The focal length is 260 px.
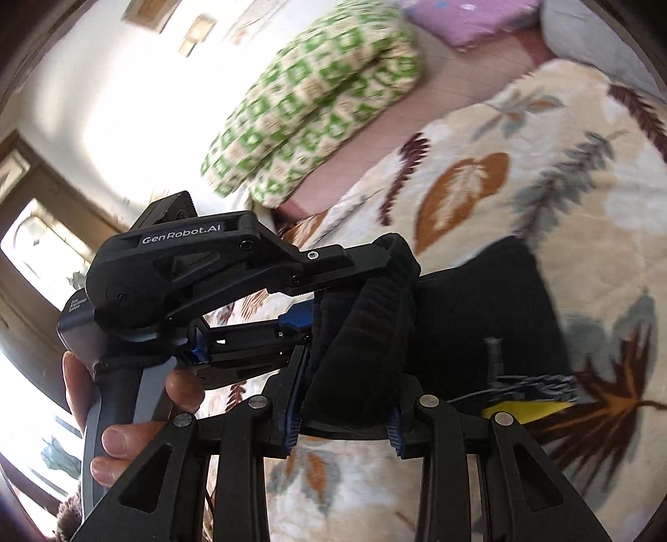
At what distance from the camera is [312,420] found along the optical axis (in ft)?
0.27

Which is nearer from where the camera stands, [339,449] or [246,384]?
[339,449]

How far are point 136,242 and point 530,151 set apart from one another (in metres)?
0.33

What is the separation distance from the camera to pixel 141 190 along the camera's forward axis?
0.92 metres

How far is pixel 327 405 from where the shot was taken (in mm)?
83

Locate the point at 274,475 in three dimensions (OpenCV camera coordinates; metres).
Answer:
(-0.073, 0.212, 0.224)

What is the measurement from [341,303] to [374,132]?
1.400 ft

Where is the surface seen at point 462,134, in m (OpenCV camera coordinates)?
(0.189, -0.234, 0.312)

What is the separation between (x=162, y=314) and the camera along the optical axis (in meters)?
0.09

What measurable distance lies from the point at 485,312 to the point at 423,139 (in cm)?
37.5

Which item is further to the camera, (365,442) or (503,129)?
(503,129)

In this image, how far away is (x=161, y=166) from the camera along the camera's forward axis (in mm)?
819

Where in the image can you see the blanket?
(563, 188)

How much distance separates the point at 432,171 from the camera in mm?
321

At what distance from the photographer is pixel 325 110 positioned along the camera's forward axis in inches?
14.28

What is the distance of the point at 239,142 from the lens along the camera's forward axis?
0.38m

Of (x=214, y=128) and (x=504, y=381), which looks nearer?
(x=504, y=381)

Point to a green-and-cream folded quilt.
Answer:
(317, 95)

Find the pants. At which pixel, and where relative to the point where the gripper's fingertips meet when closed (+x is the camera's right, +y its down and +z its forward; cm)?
(479, 324), offset (8.0, -1.4, 0.2)

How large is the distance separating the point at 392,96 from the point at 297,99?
152mm
